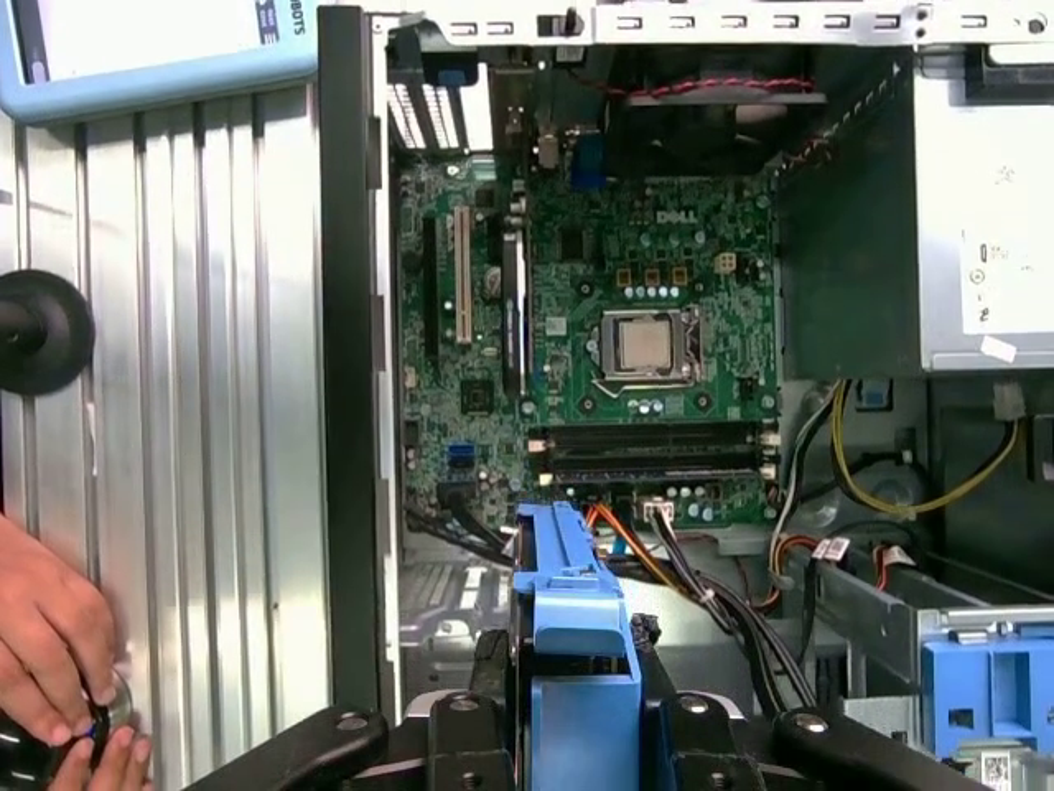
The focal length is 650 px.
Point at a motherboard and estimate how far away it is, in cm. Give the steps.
Position in the image: (590, 350)
Opposite edges: (588, 185), (588, 500)
Size in the image = 500 − 185 = 315 px
Real size ≈ 20.3 cm
Distance from the camera = focal length × real size ÷ size in the image = 650 × 20.3 ÷ 315 = 41.9 cm
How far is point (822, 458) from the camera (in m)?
0.435
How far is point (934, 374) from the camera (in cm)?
29.9
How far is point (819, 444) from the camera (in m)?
0.433
